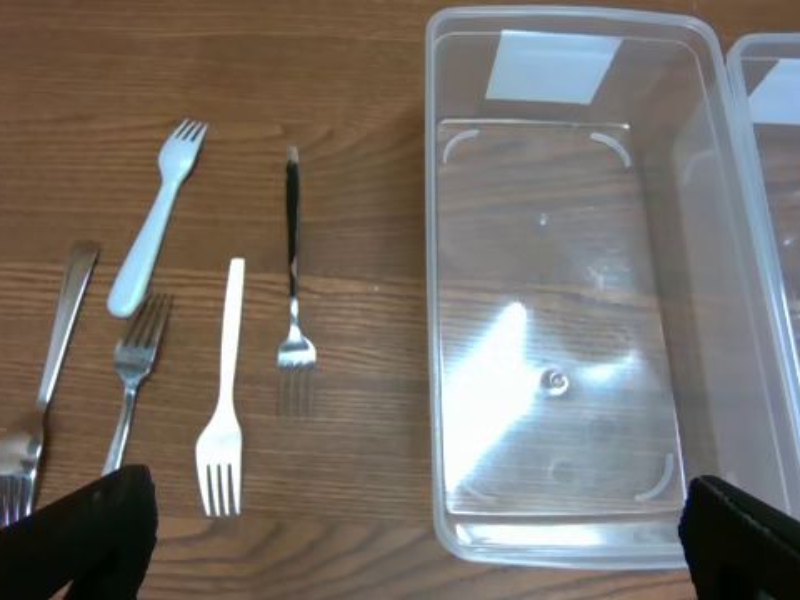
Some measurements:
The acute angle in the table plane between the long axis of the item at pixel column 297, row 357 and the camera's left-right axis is 89 deg.
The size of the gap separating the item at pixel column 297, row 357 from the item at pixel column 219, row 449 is 2.3 cm.
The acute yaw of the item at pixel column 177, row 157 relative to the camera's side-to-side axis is 78 deg.
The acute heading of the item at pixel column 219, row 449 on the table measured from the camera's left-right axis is 86 deg.
